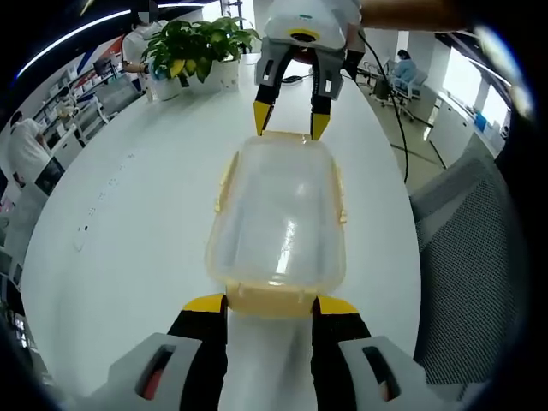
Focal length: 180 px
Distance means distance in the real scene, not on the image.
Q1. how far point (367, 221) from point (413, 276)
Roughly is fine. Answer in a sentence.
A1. The distance from point (367, 221) to point (413, 276) is 107 mm.

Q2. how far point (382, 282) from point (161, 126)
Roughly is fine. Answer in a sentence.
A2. The distance from point (382, 282) to point (161, 126) is 611 mm.

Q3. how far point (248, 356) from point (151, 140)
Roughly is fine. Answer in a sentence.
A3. The distance from point (248, 356) to point (151, 140) is 498 mm.

